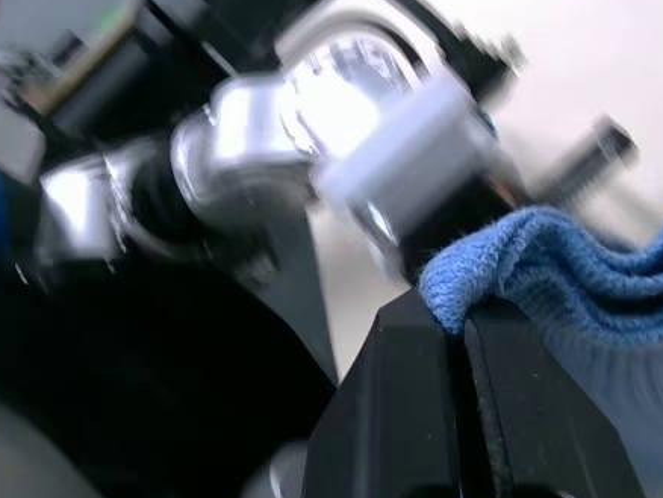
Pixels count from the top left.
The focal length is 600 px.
[INFO] lens-to-spot at (415, 401) distance: 64 millimeters.
[INFO] the spot at (424, 84) distance from lens: 149 millimeters.
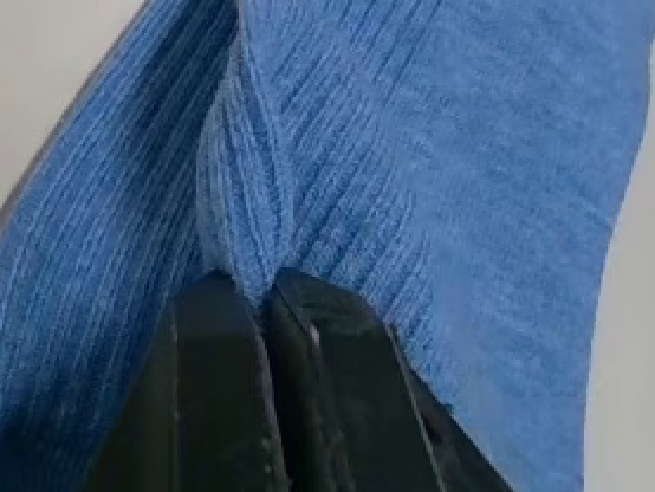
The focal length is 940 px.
[INFO] lens-to-spot at (221, 450) distance: 64 millimeters.
[INFO] the spot at (235, 266) distance from lens: 94 millimeters.
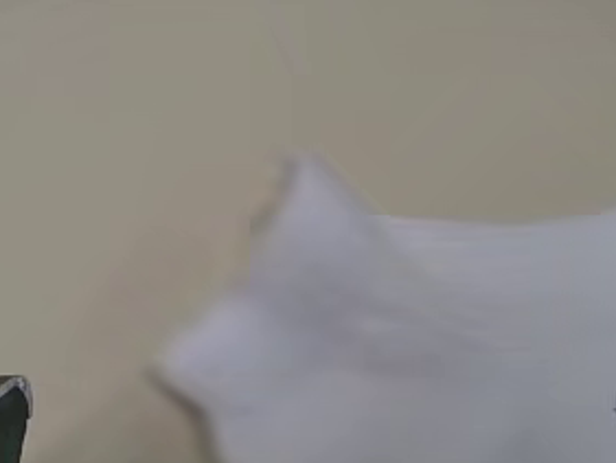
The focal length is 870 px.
[INFO] lens-to-spot at (419, 253) distance: 189 millimeters.
[INFO] the spot at (362, 413) distance from lens: 157 millimeters.
